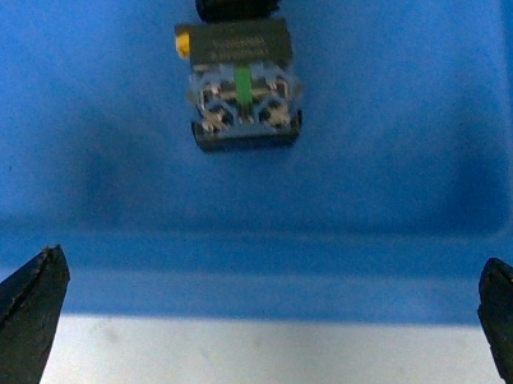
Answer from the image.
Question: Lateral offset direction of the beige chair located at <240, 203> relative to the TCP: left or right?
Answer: Not in frame

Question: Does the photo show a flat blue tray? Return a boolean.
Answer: True

